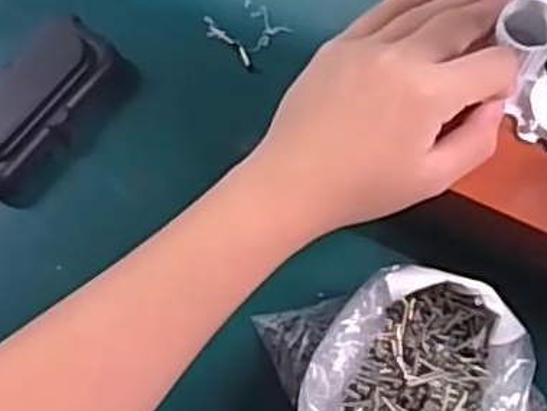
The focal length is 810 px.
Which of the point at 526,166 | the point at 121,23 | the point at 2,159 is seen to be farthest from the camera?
the point at 121,23

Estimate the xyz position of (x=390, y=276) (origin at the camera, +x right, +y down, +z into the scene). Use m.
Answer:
(0.052, 0.032, 0.367)

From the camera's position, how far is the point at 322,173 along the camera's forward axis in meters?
0.340

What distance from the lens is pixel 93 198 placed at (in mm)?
438

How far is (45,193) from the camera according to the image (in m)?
0.435

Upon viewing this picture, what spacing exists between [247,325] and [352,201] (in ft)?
0.346

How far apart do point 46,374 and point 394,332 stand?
157mm

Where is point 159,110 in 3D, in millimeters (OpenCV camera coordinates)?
(-64, -53, 455)

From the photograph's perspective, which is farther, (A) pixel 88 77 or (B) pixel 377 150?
(A) pixel 88 77

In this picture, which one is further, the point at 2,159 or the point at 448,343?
the point at 2,159

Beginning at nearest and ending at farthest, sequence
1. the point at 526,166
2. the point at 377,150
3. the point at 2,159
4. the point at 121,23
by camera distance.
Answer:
the point at 377,150
the point at 526,166
the point at 2,159
the point at 121,23

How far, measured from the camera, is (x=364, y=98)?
0.336 m

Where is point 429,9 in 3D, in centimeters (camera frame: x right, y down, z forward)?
(7.0, -8.8, 37.5)

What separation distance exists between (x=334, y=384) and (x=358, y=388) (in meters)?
0.017

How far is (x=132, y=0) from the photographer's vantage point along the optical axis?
0.477 meters

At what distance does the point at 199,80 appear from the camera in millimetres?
462

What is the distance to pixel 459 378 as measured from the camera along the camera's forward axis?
371mm

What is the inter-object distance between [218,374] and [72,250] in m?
0.103

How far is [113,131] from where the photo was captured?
0.446m

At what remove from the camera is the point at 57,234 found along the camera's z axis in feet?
1.420

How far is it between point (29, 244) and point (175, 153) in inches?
3.68
